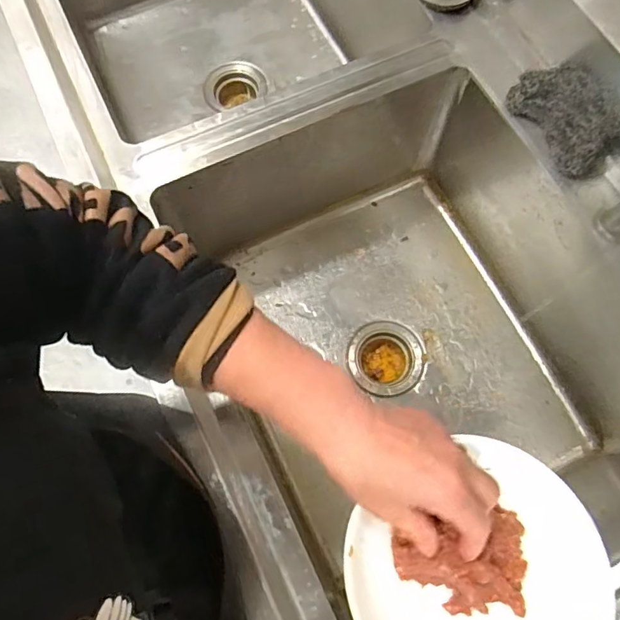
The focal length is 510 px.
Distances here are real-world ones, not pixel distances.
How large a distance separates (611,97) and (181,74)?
26.90 inches

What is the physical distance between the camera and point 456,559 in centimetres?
34.4

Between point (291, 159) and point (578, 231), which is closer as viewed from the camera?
point (578, 231)

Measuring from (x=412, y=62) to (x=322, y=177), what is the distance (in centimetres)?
18.9

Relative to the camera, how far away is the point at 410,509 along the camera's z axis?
0.325 m

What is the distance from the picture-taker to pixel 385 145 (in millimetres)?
717

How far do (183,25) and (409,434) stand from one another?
0.898 metres

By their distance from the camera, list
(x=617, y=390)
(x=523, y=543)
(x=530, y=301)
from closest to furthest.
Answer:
(x=523, y=543) < (x=617, y=390) < (x=530, y=301)

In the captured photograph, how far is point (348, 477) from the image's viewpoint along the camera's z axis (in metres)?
0.318

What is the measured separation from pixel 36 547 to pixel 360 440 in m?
0.186

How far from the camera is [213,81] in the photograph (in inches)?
35.43

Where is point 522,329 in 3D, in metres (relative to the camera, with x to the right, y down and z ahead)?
(0.315, 0.029, 0.754)

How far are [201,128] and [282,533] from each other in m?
0.433

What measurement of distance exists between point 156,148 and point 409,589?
0.494 metres

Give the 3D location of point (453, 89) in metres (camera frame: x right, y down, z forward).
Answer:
(0.184, -0.282, 0.646)

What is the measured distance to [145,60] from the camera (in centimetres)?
90.7

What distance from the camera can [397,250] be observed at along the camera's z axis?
80.5 centimetres

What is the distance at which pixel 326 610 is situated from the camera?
0.431m

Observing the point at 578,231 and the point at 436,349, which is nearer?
the point at 578,231

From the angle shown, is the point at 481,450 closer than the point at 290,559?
Yes

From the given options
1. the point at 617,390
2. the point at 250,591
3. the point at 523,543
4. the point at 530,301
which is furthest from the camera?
the point at 530,301

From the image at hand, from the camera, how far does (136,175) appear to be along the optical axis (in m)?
0.563

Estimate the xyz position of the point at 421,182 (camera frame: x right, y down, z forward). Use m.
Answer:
(0.181, -0.207, 0.822)
